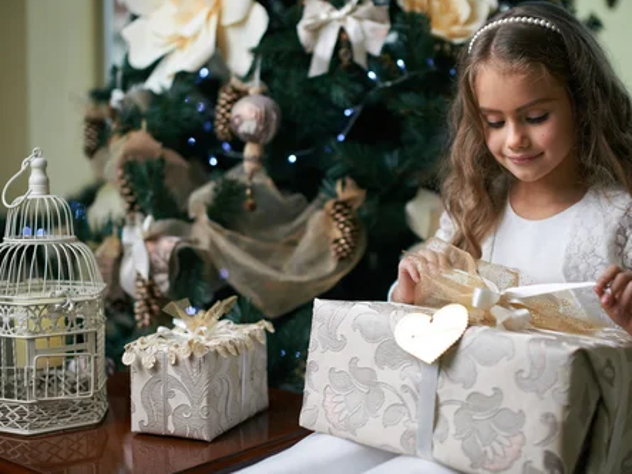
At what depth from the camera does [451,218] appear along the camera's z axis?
146 centimetres

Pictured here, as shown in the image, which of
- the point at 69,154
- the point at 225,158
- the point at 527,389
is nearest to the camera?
the point at 527,389

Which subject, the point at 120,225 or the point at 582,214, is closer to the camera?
the point at 582,214

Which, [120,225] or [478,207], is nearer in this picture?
[478,207]

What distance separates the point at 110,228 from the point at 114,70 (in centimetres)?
49

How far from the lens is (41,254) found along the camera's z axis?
102 inches

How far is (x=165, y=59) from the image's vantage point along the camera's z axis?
1.97m

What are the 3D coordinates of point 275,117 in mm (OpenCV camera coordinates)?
(-88, -259, 1779)

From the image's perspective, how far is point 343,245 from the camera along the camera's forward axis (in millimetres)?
1762

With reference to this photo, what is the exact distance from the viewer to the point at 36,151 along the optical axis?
129 centimetres

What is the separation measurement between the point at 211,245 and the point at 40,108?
1.63 meters

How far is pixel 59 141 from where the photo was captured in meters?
3.16

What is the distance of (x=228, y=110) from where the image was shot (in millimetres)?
1868

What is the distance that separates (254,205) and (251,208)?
0.01 metres

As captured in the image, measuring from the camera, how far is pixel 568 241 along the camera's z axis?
4.19 ft

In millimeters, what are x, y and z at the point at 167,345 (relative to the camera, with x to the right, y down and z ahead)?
(-215, 157, 1200)

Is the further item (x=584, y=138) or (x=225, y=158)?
(x=225, y=158)

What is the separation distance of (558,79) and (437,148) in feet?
1.72

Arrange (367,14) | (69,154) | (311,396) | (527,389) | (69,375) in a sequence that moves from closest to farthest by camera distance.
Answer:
(527,389), (311,396), (69,375), (367,14), (69,154)

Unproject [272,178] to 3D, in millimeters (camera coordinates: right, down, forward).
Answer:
(-103, -140, 1962)

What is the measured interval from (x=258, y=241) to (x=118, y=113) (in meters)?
0.61

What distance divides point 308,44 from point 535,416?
43.8 inches

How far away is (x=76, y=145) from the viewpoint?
316 centimetres
